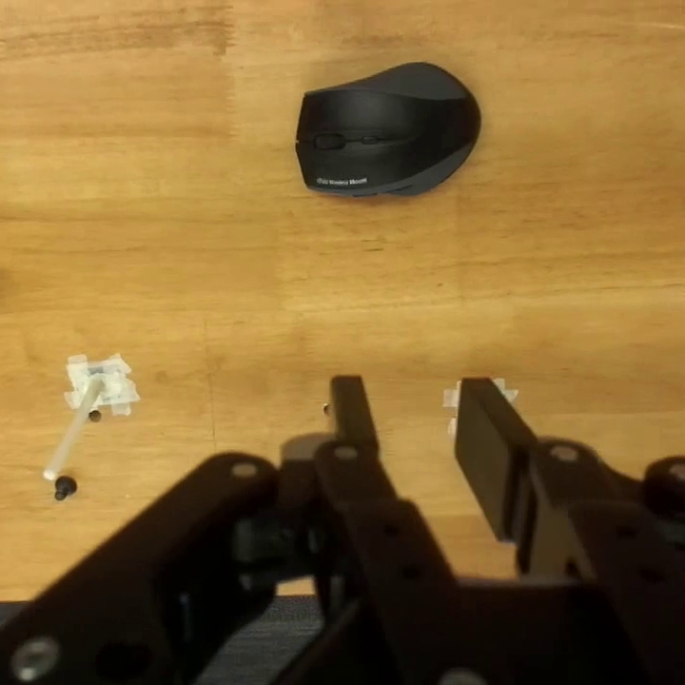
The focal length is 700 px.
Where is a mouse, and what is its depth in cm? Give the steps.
Location: (387, 129)
Edges: (298, 162), (478, 109)
Size in pixels = √((478 − 298)² + (162 − 109)²) = 188 px
True size ≈ 10.4 cm
Distance from the camera = focal length × true size / size in pixels = 700 × 10.4 / 188 = 38.7 cm
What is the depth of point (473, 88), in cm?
40.2
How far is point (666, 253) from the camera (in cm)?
43.1
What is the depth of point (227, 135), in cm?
41.5
